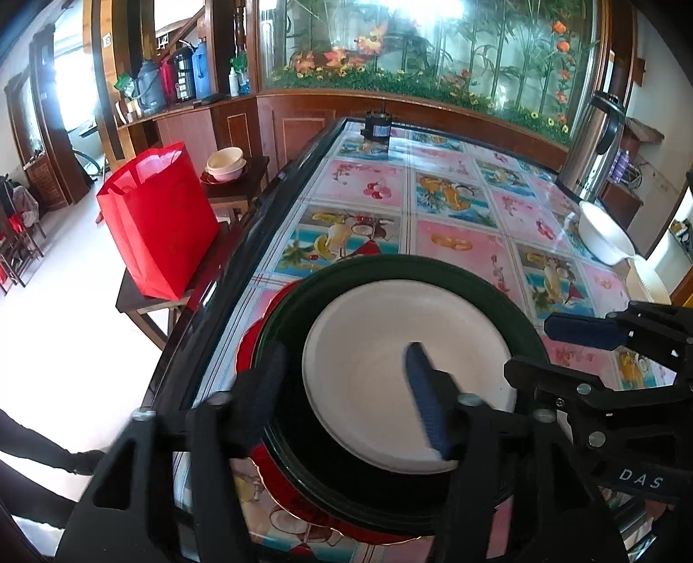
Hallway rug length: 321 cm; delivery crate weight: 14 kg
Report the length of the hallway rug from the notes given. 321 cm
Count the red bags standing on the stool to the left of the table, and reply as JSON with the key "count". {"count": 1}
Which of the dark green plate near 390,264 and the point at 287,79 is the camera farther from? the point at 287,79
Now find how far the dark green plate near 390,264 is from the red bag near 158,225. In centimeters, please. 47 cm
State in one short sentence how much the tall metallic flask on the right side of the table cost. The photo can't show what the flask cost.
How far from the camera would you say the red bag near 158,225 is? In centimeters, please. 42 cm
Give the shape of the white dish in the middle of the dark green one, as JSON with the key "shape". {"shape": "round"}
